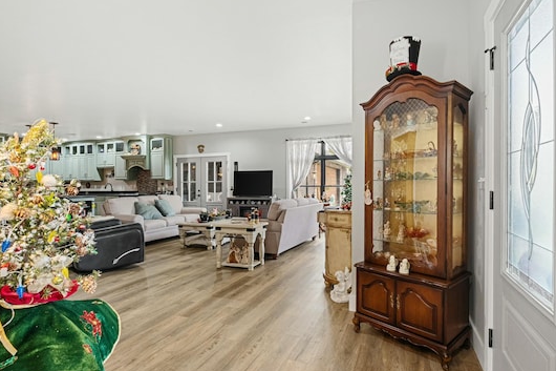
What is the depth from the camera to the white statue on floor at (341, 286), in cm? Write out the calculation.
Opposite edges: (346, 267), (338, 303)
Actual size across the view ≈ 38.2 cm
Size in pixels = sqrt((346 - 338)^2 + (303 - 267)^2) = 37 px
Focal length ≈ 310 px
Distance = focal length * actual size / size in pixels = 310 * 38.2 / 37 = 320.1 cm
